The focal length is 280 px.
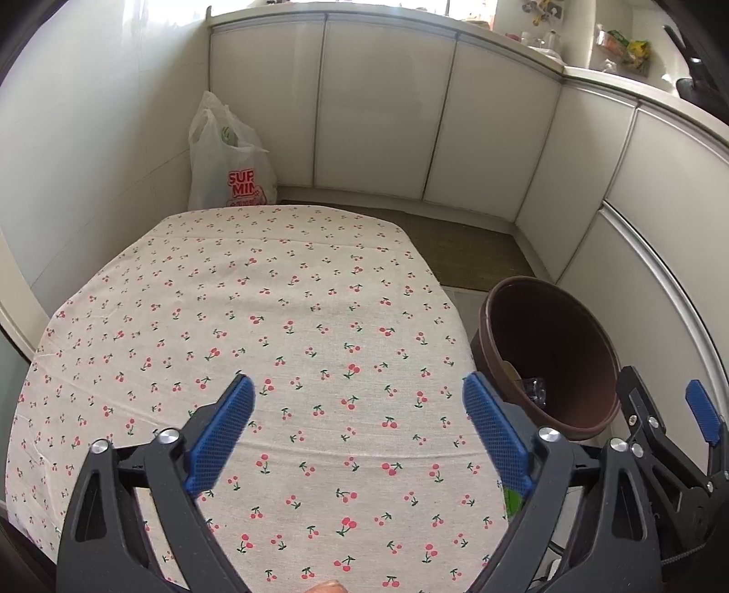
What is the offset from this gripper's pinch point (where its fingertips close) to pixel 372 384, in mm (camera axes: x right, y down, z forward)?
(13, 47, 141)

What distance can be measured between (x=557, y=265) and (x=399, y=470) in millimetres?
808

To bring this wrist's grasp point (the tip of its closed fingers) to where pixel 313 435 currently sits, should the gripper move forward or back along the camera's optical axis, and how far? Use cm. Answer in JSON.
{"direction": "forward", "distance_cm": 9.8}

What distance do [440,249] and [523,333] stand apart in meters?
0.518

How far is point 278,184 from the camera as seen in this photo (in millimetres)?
948

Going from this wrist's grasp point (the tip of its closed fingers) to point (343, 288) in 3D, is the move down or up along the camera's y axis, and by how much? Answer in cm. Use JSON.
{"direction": "up", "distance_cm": 5.2}

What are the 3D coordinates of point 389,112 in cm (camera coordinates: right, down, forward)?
(9.7, -60.0, 74.2)

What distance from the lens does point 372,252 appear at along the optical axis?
419 mm

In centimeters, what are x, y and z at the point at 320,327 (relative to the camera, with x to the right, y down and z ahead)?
(-4.3, 2.8, 31.5)

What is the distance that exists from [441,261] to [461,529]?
2.578ft

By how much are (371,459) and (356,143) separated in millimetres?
901

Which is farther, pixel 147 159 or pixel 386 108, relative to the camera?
pixel 386 108

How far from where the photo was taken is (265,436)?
22.1 cm

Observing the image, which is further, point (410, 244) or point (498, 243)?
point (498, 243)

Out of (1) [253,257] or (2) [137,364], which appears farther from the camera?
(1) [253,257]

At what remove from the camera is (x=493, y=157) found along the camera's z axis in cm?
80.5

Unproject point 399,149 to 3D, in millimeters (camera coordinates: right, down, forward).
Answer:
(137, -508, 834)

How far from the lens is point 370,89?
687 mm

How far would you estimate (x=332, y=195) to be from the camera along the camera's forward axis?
3.229ft

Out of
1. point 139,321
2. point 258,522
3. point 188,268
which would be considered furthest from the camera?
point 188,268

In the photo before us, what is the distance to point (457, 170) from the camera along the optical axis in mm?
867

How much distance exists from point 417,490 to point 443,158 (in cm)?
94.3

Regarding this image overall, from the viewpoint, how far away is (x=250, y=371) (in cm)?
26.4

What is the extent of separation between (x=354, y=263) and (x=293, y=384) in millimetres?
199

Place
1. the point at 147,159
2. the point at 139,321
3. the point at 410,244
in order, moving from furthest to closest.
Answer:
1. the point at 147,159
2. the point at 410,244
3. the point at 139,321

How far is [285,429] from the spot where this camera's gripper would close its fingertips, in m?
0.143

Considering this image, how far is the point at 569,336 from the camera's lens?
380 mm
